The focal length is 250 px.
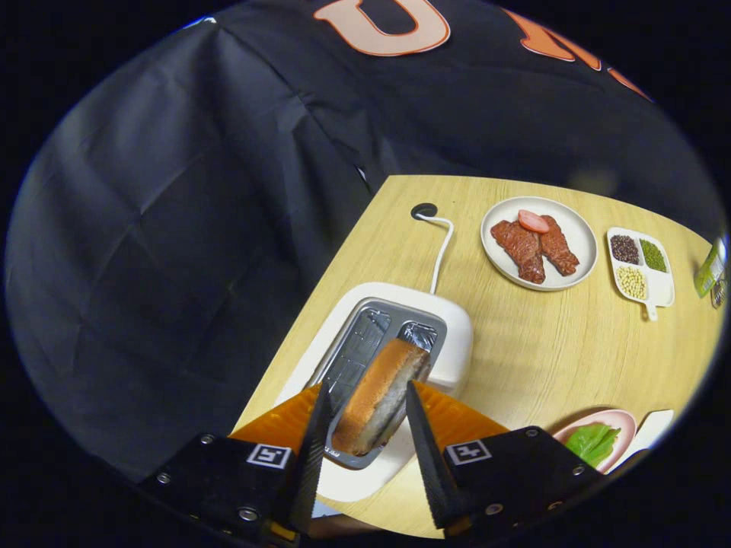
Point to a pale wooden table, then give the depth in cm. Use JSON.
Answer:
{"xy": [542, 358], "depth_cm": 25.2}

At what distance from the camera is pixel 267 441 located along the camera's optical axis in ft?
0.232

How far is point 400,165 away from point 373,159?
0.101 metres

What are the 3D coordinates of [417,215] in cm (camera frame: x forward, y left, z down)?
(50.4, -10.9, -14.3)

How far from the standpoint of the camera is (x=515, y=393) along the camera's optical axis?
0.787ft

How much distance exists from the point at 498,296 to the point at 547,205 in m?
0.239

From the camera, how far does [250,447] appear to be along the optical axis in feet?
0.197

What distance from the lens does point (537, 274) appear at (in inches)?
11.88

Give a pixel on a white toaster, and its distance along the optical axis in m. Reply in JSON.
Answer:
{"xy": [454, 342], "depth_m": 0.160}

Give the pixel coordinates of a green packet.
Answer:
(711,268)

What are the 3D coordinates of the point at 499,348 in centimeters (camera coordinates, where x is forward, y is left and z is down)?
(28.9, -18.2, 11.3)

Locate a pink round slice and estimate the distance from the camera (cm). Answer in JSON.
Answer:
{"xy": [533, 221], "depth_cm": 34.1}

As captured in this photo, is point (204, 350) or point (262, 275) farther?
point (262, 275)

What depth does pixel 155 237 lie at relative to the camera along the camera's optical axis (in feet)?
1.564

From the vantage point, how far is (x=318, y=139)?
29.53 inches

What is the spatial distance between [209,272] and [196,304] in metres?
0.111

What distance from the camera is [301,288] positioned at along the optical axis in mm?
954

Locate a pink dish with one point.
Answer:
(622, 418)

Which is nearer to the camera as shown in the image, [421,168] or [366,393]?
[366,393]

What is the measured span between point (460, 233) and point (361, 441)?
16.50 inches

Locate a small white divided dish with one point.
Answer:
(664, 289)

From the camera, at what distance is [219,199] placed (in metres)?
0.622

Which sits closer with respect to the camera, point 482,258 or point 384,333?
point 384,333
